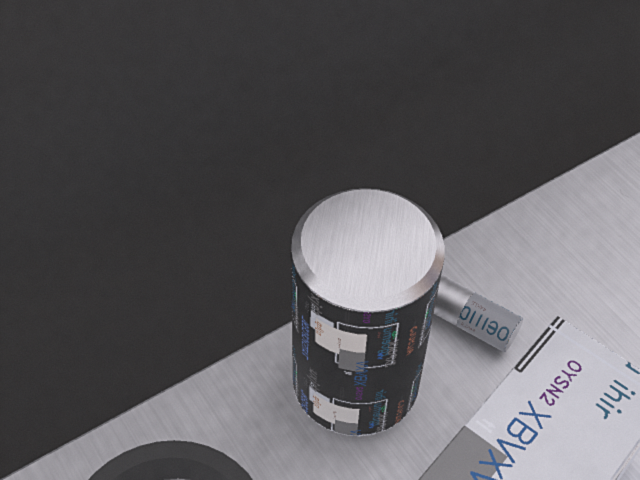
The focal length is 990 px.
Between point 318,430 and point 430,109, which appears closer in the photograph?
point 318,430

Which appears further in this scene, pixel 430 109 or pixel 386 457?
pixel 430 109

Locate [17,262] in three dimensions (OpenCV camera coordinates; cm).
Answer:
(-17.5, 1.3, 57.4)

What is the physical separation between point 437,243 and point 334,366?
75 mm

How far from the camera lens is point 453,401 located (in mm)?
515

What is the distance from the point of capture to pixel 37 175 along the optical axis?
53.6cm

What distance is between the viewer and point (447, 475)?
41.3cm

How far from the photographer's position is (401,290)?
0.409m

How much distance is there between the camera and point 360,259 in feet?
1.371

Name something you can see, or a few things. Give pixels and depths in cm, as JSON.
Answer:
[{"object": "can", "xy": [362, 308], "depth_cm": 40.7}]

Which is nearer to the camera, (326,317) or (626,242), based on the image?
(326,317)

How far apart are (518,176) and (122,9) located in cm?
46.9

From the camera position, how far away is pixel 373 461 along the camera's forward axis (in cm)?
49.4

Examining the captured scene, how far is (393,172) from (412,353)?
1.023ft

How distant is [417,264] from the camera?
1.367ft

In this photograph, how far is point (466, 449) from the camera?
420 millimetres

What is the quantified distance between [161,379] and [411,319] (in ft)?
1.246

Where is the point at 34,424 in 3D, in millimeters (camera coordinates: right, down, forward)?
(-202, 130, 702)
